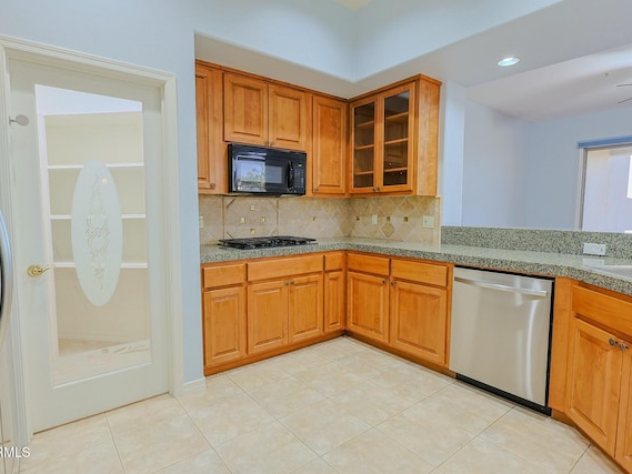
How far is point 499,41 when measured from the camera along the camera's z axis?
2301 millimetres

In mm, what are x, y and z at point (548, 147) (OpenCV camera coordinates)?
(3576, -1388, 5500)

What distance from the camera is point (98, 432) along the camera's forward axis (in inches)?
74.0

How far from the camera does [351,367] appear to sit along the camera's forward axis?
106 inches

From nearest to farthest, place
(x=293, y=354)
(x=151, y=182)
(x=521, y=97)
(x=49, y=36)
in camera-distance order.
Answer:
(x=49, y=36) < (x=151, y=182) < (x=293, y=354) < (x=521, y=97)

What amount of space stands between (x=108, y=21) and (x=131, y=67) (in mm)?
240

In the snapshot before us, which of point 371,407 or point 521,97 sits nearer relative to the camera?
point 371,407

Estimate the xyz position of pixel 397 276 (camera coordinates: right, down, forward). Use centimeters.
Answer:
(64, 32, 279)

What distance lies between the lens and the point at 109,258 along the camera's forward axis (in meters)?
2.07

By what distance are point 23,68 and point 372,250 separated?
8.23 ft

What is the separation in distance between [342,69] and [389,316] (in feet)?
6.87

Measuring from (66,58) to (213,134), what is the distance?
103 cm

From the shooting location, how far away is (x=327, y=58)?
282 cm

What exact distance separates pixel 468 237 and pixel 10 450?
122 inches

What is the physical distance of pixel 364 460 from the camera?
171cm

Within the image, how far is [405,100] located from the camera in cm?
305

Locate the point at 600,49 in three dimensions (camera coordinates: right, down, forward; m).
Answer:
(1.89, -1.25, 2.38)

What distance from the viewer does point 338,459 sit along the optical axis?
5.63 ft

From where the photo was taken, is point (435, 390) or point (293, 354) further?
point (293, 354)

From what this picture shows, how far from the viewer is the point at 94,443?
1.79 m

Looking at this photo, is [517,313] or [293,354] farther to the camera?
[293,354]

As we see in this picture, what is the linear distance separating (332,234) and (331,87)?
4.98 ft

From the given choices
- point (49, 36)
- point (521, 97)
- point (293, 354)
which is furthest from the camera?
point (521, 97)
